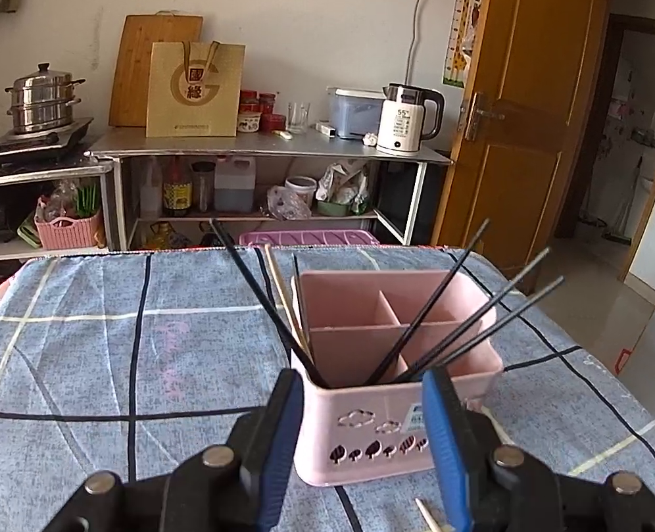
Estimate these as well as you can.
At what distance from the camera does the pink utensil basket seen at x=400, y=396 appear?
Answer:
Depth: 25.4 centimeters.
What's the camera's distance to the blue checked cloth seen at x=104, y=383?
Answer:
Depth: 34.0 centimeters.
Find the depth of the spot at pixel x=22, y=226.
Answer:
Its depth is about 105.1 centimeters.
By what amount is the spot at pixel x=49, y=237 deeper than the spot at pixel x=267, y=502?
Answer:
98.4 centimeters.
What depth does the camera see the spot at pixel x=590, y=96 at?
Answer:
151.2 centimeters or so.
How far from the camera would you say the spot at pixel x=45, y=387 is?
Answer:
Around 31.7 centimeters.
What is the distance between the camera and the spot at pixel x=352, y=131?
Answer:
Estimated at 146.8 centimeters.
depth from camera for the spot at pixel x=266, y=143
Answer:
About 127.9 centimeters.
